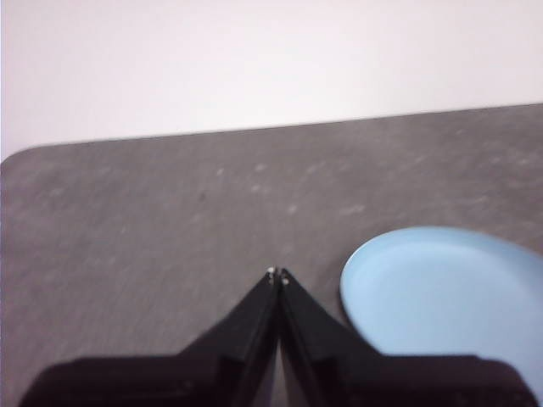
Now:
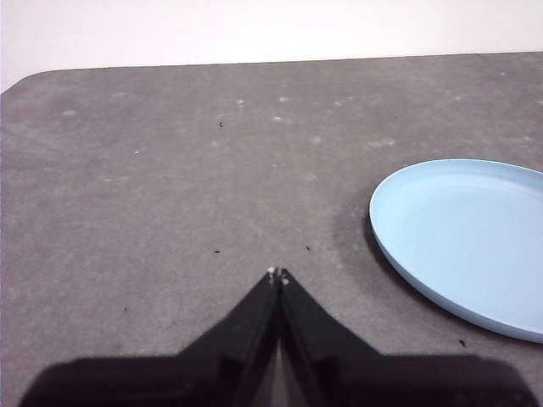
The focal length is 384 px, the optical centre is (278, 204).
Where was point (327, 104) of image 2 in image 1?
[301, 171]
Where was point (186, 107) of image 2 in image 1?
[169, 180]
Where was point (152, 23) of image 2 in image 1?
[135, 100]
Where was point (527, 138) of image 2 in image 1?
[484, 199]
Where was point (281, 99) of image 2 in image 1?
[258, 167]
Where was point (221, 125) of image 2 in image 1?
[202, 197]
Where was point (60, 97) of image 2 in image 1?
[47, 174]
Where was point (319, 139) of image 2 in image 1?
[294, 208]
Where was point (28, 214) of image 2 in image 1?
[21, 304]
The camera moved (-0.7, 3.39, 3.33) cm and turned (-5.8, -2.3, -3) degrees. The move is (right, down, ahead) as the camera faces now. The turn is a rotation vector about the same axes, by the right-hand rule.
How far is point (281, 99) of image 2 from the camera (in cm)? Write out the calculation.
Same point in image 1: (258, 167)
Lens distortion: small
With the camera's turn undone = (258, 167) rotated by (5.8, 2.3, 3) degrees = (276, 127)
Shift in y = 127 - 99 = 28 px
Pixels from centre = 127 - 204 = -77 px
Depth = (focal length · move down - pixels from centre · move ahead) / shift = (384 · 3.39 - (-77) · 3.33) / 28 = (1301.76 - (-256.41)) / 28 = 1558.17 / 28 = 55.6 cm
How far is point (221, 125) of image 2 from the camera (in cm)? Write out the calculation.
Same point in image 1: (202, 197)
Lens distortion: small
With the camera's turn undone = (202, 197) rotated by (5.8, 2.3, 3) degrees = (219, 155)
Shift in y = 155 - 125 = 30 px
Pixels from centre = 155 - 204 = -49 px
Depth = (focal length · move down - pixels from centre · move ahead) / shift = (384 · 3.39 - (-49) · 3.33) / 30 = (1301.76 - (-163.17)) / 30 = 1464.93 / 30 = 48.8 cm
